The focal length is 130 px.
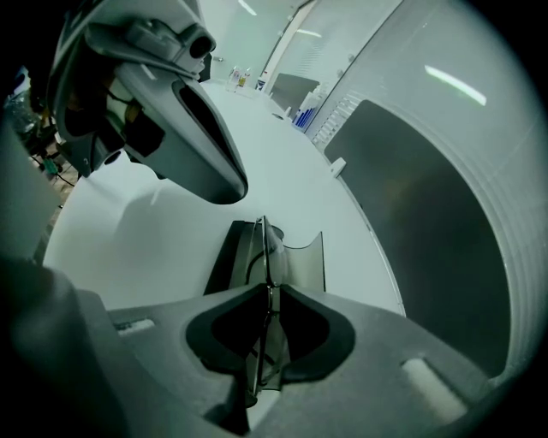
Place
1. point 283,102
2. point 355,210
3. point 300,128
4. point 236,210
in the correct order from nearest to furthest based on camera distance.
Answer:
point 236,210
point 355,210
point 300,128
point 283,102

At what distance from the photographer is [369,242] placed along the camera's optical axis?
0.252 m

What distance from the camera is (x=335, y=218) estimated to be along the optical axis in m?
0.241

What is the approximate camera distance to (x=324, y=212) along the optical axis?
0.237m

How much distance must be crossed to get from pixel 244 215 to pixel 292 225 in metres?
0.070

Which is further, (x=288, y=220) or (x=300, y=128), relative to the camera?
(x=300, y=128)

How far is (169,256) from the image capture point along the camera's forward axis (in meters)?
0.098

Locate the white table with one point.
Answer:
(138, 215)

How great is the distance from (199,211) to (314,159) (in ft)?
1.180

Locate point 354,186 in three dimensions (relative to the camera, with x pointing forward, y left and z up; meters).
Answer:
(0.314, -0.221, 0.086)

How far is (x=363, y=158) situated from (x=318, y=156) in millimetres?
158

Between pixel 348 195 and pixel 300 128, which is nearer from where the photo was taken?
pixel 348 195

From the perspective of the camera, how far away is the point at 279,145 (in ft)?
1.047

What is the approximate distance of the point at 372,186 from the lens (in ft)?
0.881

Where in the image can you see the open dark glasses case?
[224, 257]

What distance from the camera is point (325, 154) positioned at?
0.401 meters

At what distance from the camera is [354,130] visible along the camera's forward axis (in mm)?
297

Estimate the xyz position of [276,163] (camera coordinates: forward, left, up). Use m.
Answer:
(0.259, -0.006, 0.112)

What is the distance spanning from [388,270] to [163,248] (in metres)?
0.397
